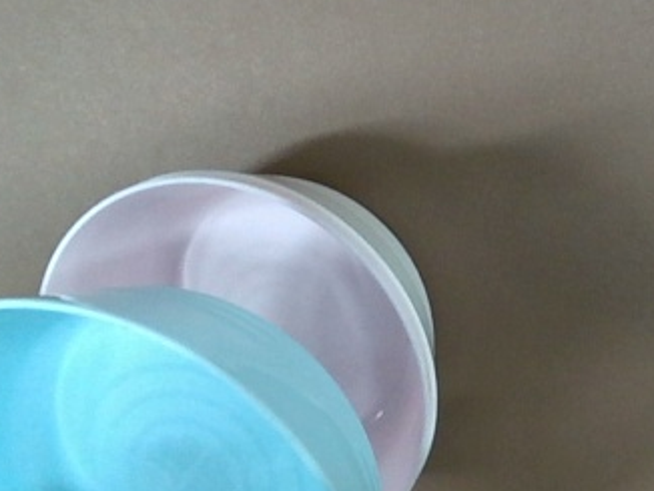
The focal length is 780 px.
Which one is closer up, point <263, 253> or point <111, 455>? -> point <111, 455>
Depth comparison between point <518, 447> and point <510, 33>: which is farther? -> point <518, 447>
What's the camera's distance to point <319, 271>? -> about 240 millimeters
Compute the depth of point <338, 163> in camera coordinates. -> about 244 millimeters
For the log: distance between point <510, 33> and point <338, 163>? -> about 65 millimeters
